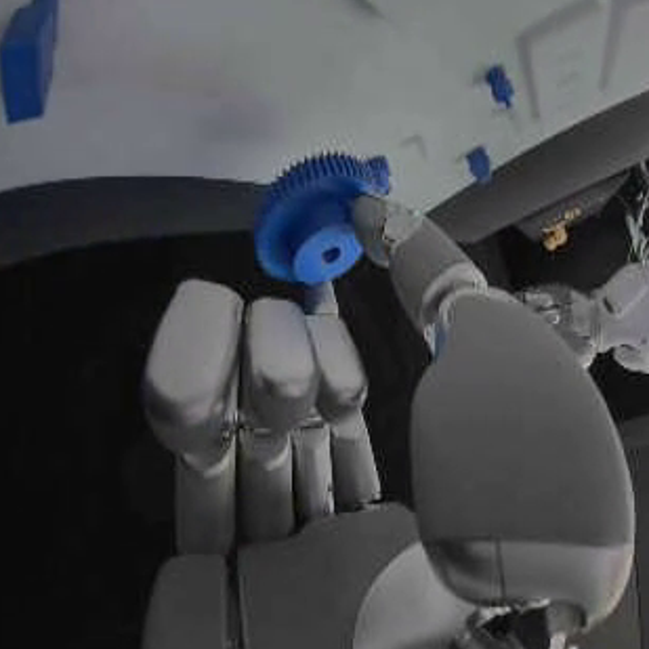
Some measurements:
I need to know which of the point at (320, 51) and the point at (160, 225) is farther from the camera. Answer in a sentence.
Out of the point at (320, 51) and the point at (160, 225), the one further from the camera is the point at (160, 225).

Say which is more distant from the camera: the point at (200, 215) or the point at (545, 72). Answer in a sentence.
Between the point at (200, 215) and the point at (545, 72), the one lying at greater depth is the point at (200, 215).

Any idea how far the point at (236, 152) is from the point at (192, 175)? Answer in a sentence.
distance from the point at (236, 152) to the point at (192, 175) is roughly 2.8 centimetres

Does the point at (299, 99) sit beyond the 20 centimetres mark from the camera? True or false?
false

